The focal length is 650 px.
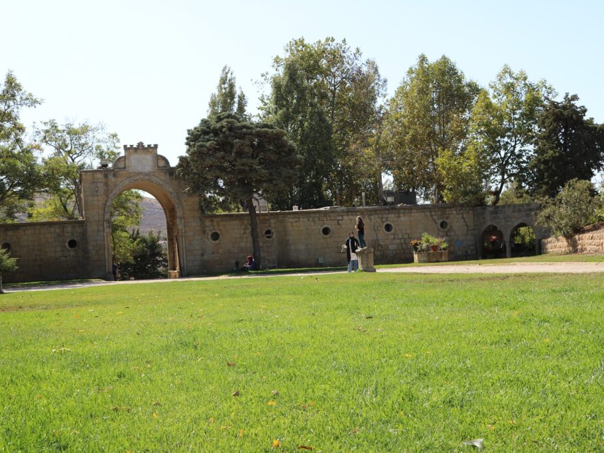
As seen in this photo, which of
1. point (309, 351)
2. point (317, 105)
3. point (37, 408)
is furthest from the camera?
point (317, 105)

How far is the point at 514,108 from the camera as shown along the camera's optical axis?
142 feet

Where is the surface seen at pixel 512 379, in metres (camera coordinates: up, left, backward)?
(-1.07, -1.47, -4.55)

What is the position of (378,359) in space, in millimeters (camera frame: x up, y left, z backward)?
(-1095, -630, -5385)

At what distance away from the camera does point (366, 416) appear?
13.1 feet

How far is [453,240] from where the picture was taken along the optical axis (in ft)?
121

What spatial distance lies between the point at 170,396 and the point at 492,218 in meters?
34.4

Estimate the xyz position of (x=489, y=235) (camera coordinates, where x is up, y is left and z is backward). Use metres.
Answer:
(-0.58, -12.63, -43.87)

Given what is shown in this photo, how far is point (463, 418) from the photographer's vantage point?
3.88 m

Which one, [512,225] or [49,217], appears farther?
[49,217]

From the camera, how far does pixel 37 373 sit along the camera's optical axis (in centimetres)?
542

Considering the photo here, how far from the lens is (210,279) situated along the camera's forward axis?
24149 mm

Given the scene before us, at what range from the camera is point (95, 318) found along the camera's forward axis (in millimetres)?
9805

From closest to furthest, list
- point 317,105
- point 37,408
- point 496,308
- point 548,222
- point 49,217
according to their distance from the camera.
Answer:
point 37,408
point 496,308
point 548,222
point 317,105
point 49,217

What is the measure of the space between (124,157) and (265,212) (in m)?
7.67

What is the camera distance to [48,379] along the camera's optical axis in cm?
522

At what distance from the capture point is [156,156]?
3355 centimetres

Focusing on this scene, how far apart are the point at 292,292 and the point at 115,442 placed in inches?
367

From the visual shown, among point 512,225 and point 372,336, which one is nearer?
point 372,336

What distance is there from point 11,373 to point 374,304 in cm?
534

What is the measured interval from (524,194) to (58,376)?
50268mm

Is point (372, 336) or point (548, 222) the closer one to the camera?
point (372, 336)

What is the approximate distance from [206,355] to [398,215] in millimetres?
30786
